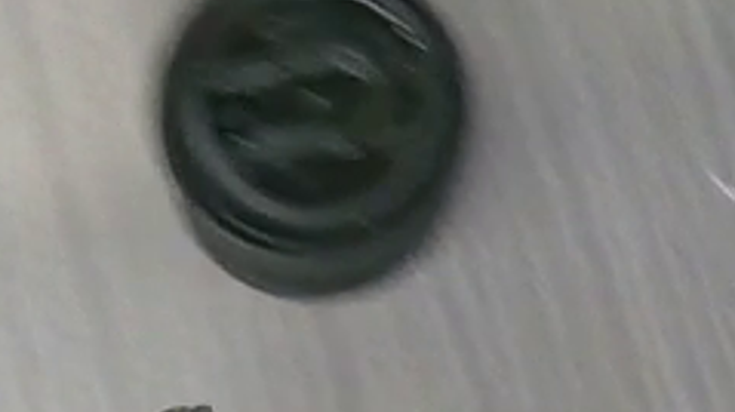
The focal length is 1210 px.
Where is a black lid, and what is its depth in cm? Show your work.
Position in the image: (315, 109)
Opposite edges: (168, 149), (462, 100)
Apparent size = √((462 - 168)² + (149 - 100)²) = 298 px
Physical size ≈ 8.1 cm
Distance = focal length × physical size / apparent size = 1210 × 8.1 / 298 = 32.9 cm
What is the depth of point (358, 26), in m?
0.329
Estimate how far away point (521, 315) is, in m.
0.378
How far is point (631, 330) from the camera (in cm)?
38.2
